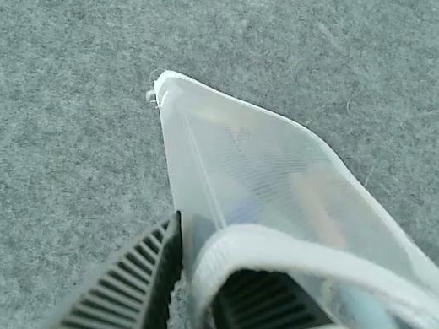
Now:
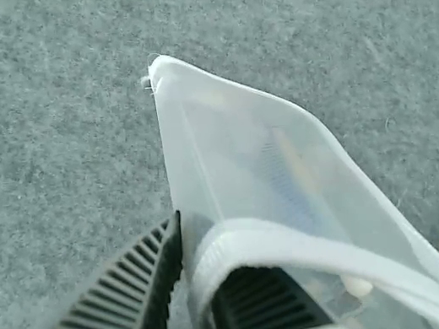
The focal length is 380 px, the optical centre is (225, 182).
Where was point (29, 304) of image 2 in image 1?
[5, 319]
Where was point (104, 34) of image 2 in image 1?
[57, 43]
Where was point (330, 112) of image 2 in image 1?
[291, 100]
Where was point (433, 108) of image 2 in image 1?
[392, 86]
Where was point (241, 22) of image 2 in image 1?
[195, 19]
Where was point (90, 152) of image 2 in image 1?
[54, 162]
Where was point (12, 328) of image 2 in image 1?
out of view
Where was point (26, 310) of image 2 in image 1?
[3, 325]
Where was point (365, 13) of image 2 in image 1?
out of view
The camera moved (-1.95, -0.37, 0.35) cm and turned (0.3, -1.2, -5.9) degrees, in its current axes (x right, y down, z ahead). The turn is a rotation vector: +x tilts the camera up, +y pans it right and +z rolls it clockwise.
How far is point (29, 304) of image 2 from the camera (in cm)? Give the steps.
Same point in image 1: (5, 319)
Lens distortion: small
Without the rotation = (5, 319) rotated by (-0.3, 1.2, 5.9) degrees = (2, 297)
Shift in x = 2 − 29 = -27 px
Pixels from centre = 2 − 225 = -223 px
Depth = (focal length × move right − pixels from centre × move ahead) ÷ shift = (380 × (-1.95) − (-223) × 0.35) ÷ (-27) = (-741 − (-78.05)) ÷ (-27) = -662.95 ÷ (-27) = 24.6 cm
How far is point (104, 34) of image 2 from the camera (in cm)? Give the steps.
Same point in image 1: (57, 43)
Lens distortion: small
Without the rotation = (57, 43) rotated by (-0.3, 1.2, 5.9) degrees = (82, 30)
Shift in x = 82 − 104 = -22 px
Pixels from centre = 82 − 225 = -143 px
Depth = (focal length × move right − pixels from centre × move ahead) ÷ shift = (380 × (-1.95) − (-143) × 0.35) ÷ (-22) = (-741 − (-50.05)) ÷ (-22) = -690.95 ÷ (-22) = 31.4 cm
